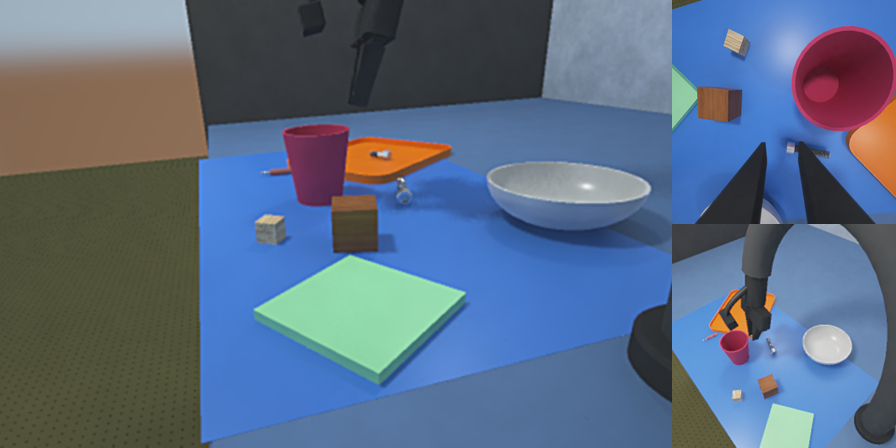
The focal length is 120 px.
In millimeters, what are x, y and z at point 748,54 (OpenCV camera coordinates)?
(-53, -85, 183)

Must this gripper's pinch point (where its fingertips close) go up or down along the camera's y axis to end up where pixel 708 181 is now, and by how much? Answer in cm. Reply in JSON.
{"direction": "down", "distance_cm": 10.7}

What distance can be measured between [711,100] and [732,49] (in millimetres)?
72

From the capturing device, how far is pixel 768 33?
0.17 m

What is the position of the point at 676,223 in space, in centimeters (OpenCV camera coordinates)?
(-23.2, 24.1, 26.4)

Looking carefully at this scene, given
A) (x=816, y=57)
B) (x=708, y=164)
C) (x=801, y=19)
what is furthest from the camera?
(x=708, y=164)

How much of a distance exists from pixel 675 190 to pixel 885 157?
1.285 ft

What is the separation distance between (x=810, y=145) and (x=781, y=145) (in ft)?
0.16

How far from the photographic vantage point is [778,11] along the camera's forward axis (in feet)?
0.55

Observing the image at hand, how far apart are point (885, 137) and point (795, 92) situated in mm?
176

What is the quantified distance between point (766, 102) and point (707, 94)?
0.266 feet

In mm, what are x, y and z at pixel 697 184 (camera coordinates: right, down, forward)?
(-169, 140, 238)

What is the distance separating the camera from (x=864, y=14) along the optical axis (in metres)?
0.16

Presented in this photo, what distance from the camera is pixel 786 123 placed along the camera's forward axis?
0.20 meters

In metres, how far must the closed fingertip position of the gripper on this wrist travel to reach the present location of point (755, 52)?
0.16

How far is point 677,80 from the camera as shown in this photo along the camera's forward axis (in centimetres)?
19.1

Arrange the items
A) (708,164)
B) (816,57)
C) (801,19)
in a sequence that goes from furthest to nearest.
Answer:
(708,164) > (801,19) > (816,57)

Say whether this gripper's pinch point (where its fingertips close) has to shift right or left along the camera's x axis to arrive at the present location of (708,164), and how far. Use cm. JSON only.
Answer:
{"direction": "left", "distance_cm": 14.0}

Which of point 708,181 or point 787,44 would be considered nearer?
point 787,44

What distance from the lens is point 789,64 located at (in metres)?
0.18

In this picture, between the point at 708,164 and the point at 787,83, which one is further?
the point at 708,164

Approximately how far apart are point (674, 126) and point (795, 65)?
0.766 feet

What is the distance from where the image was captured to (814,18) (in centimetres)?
16.6

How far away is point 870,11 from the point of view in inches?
6.26

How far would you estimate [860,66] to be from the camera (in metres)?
0.12

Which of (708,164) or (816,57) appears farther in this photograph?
(708,164)

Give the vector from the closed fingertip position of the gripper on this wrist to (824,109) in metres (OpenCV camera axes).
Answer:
(0.051, -0.029, 0.071)
